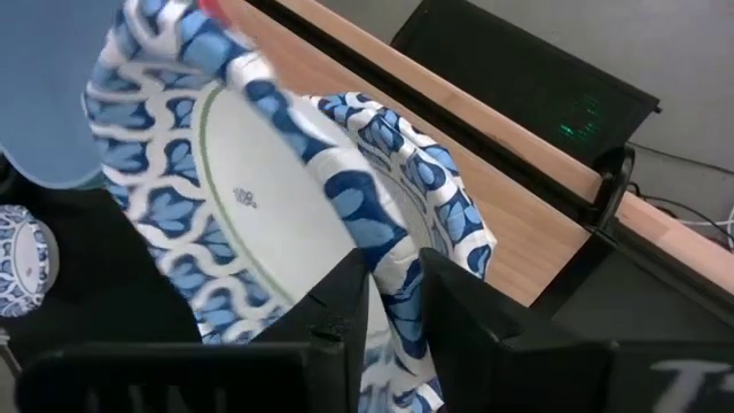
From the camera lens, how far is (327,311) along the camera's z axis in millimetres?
69

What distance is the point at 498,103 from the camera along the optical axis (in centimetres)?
67.7

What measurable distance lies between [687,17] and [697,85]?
0.570 feet

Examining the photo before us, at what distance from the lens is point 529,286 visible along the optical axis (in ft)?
1.030

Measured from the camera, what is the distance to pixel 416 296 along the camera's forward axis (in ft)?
0.324

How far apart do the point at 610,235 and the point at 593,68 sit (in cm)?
46.4

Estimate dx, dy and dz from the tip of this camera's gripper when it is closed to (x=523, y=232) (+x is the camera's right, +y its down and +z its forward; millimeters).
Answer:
(121, 1, 204)

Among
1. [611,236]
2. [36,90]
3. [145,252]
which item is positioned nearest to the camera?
[36,90]

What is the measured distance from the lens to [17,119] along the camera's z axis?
0.231 metres

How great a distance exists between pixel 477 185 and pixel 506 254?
6.3 cm

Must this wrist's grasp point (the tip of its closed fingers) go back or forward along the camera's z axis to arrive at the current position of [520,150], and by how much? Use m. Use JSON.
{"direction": "forward", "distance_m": 0.211}

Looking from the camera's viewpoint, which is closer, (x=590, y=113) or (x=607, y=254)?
(x=607, y=254)

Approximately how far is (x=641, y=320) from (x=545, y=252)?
0.092 meters

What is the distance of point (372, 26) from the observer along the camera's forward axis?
1177 mm

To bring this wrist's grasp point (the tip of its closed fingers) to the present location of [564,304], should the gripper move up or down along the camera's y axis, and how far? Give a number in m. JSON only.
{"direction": "down", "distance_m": 0.063}

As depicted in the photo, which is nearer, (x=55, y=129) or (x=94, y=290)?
(x=55, y=129)

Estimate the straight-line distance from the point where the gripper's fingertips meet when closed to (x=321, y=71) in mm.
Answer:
241

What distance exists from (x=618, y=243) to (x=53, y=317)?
0.853m

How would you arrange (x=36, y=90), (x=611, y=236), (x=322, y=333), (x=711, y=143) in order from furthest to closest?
1. (x=711, y=143)
2. (x=611, y=236)
3. (x=36, y=90)
4. (x=322, y=333)

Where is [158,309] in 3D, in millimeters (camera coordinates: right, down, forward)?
(-306, 148, 549)

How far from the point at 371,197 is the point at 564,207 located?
26.4 cm

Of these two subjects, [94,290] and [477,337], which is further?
[94,290]

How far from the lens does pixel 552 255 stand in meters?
0.307

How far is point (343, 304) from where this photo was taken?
7.2 cm

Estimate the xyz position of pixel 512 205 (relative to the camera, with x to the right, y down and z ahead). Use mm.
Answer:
(124, -2, 316)

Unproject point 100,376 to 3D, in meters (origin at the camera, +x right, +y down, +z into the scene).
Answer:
(-0.025, 0.016, 0.034)

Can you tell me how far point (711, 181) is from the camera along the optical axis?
0.906m
